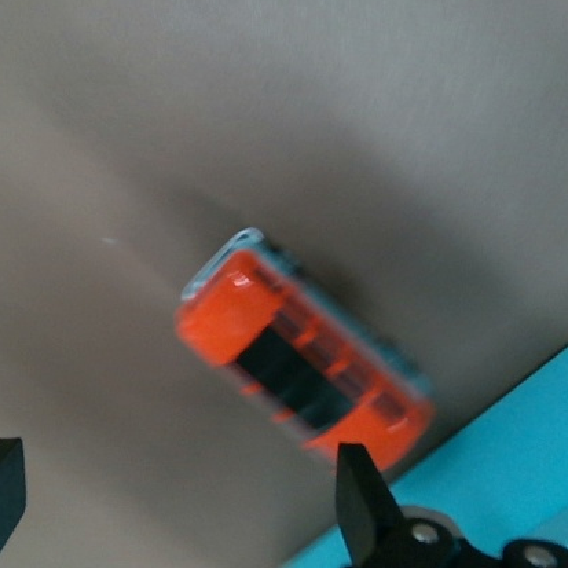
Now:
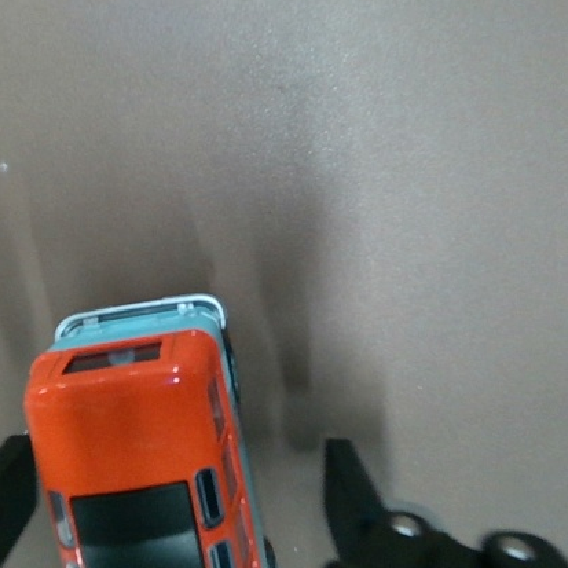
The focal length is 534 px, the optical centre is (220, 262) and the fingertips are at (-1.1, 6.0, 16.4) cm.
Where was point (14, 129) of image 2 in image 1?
[100, 219]
